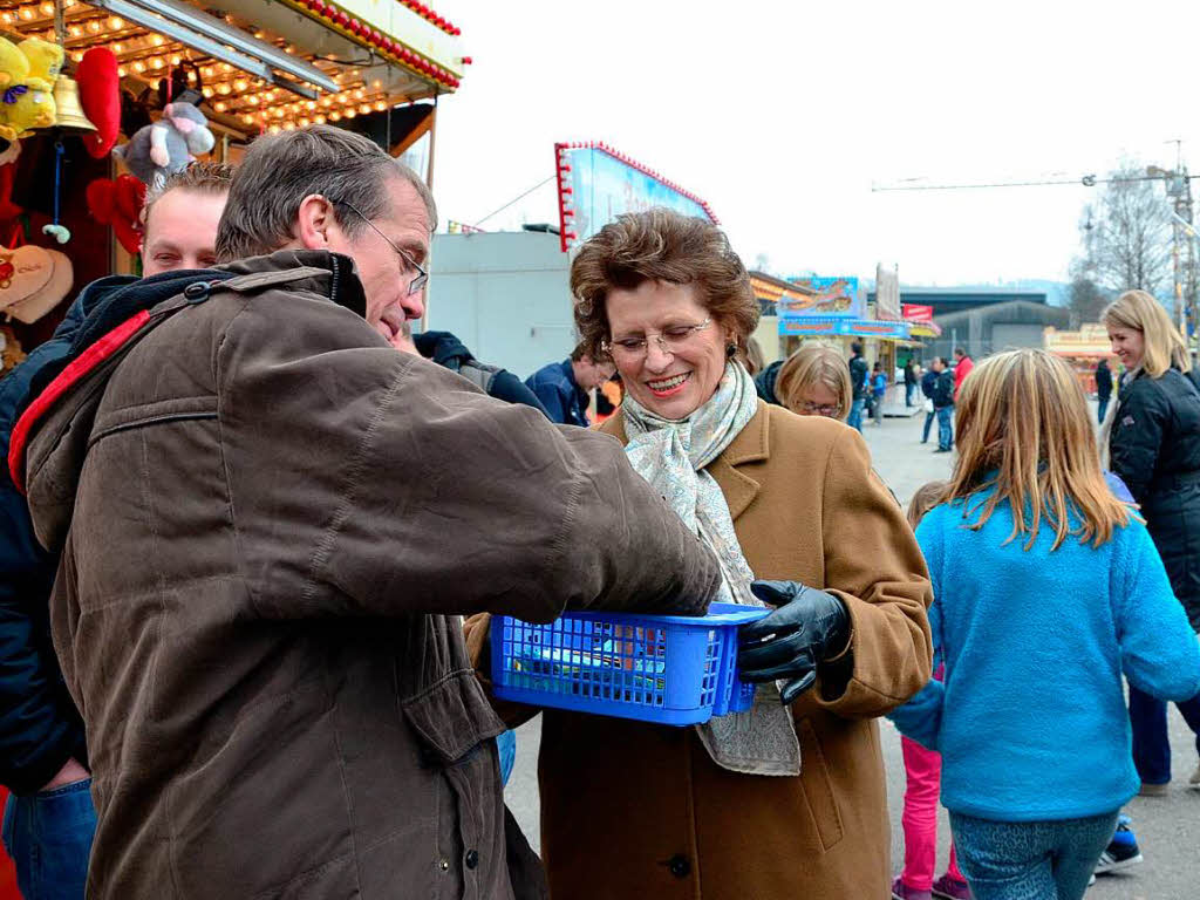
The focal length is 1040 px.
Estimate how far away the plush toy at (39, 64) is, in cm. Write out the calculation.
Edge pixels: (18, 42), (53, 85)
Physical span: about 25.4 cm
Apparent span = sqrt((53 - 18)^2 + (85 - 42)^2) = 55 px
Distance from the camera = focal length * physical span / apparent span = 1040 * 25.4 / 55 = 480.3 cm
